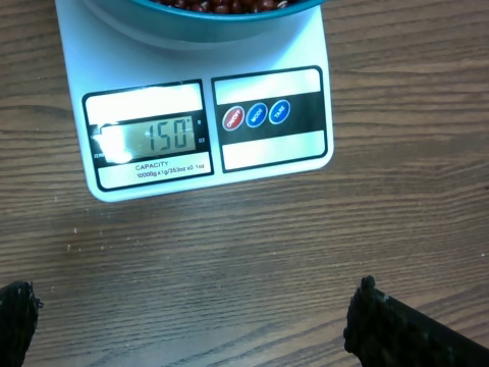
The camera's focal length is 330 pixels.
Prompt: narrower than 2 in, the display at (x=157, y=138)?
[1] Yes [2] No
Response: 1

Prompt: In this image, which is closer: the scale or the blue bowl?
[1] the blue bowl [2] the scale
Response: 1

Prompt: What is the real-world size of the display at (x=157, y=138) at its longest?
[1] 4.1 in [2] 2.1 in
Response: 2

Prompt: What's the camera's distance to the display at (x=157, y=138)?
[1] 7.5 in [2] 4.2 in [3] 13.6 in
Response: 1

